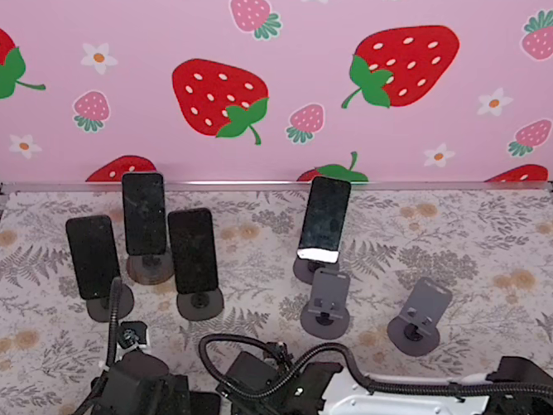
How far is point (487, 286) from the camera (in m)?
1.084
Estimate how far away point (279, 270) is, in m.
1.106
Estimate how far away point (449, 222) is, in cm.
117.9
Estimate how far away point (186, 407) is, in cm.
80.8
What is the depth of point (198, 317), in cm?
104.2
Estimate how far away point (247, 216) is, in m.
1.193
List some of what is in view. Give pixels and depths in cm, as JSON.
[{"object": "grey stand", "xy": [304, 267], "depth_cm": 110.6}, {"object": "grey stand", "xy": [429, 301], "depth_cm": 95.1}, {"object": "green edged black phone", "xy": [322, 234], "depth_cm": 103.4}]
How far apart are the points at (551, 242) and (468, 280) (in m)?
0.206
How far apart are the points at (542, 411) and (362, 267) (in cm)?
58.6
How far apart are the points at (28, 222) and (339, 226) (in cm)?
60.2
